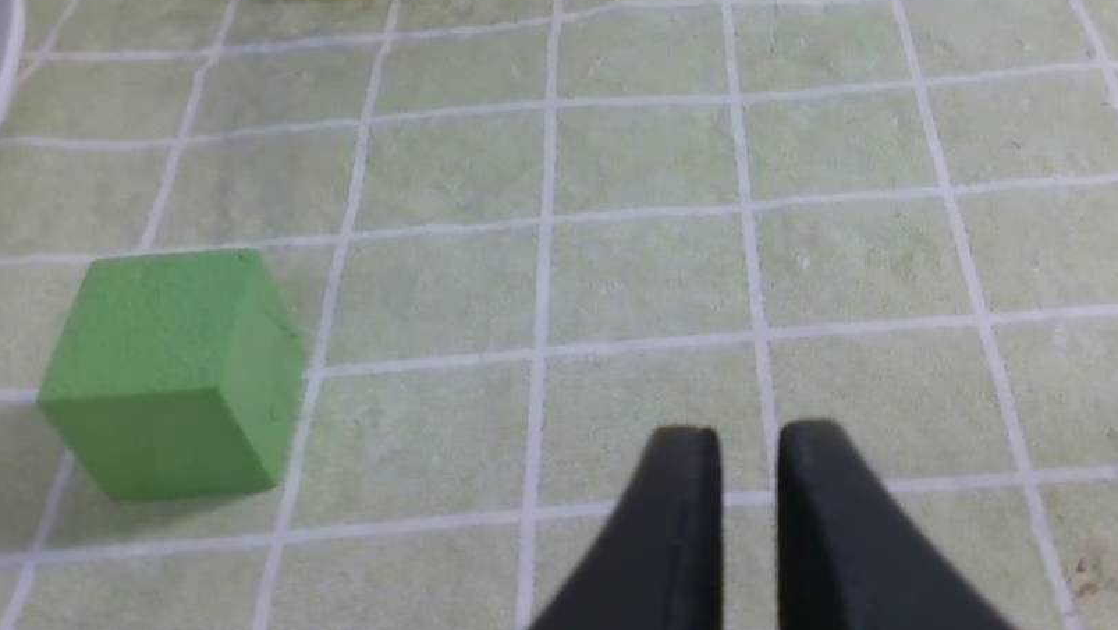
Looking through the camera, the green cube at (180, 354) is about 235 millimeters away.
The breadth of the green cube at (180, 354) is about 51 millimeters.
